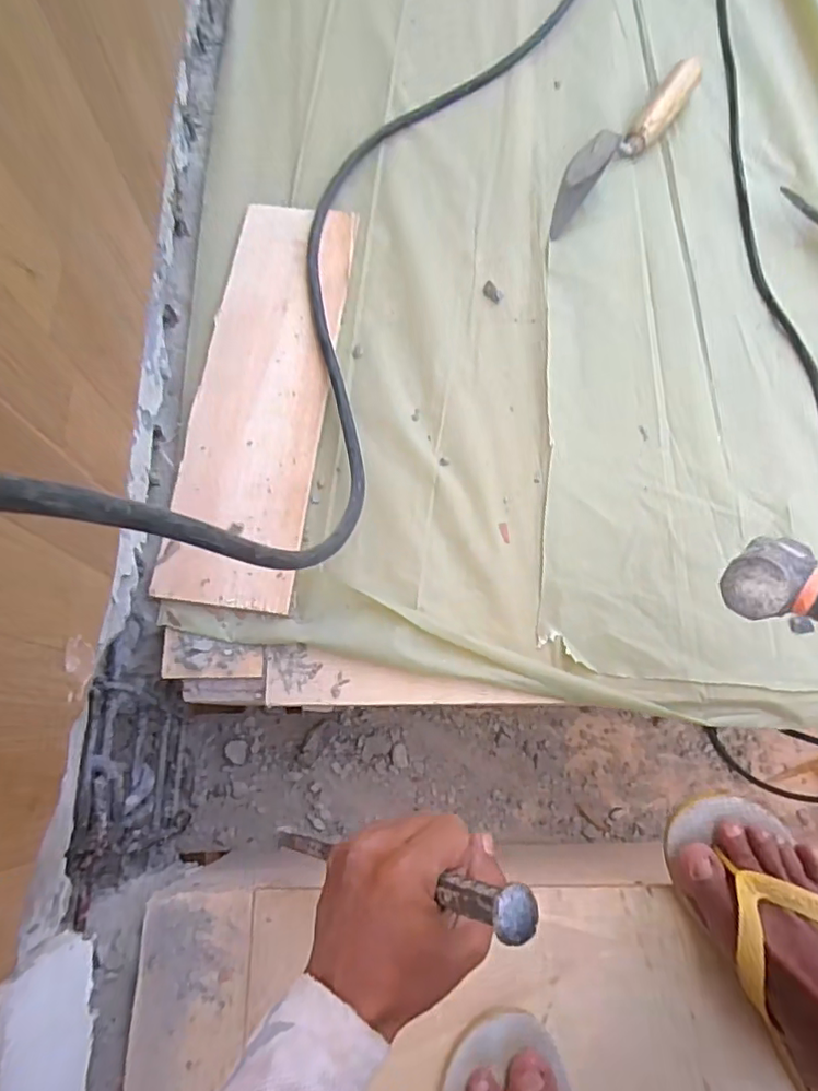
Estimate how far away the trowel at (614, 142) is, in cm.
69.8
